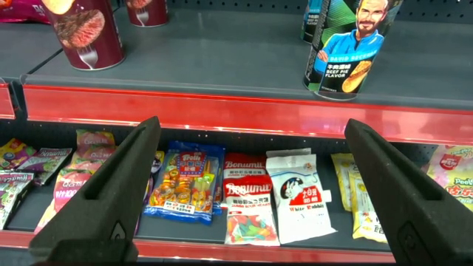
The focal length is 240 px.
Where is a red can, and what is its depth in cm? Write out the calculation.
Position in the image: (81, 18)
Endpoints: (58, 38), (114, 23)
Size in pixels = sqrt((114 - 58)**2 + (38 - 23)**2) = 58 px
True size ~ 6.4 cm
Depth = focal length * true size / size in pixels = 240 * 6.4 / 58 = 26.5 cm
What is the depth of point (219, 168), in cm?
65.5
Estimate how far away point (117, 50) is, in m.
0.299
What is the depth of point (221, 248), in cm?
54.6
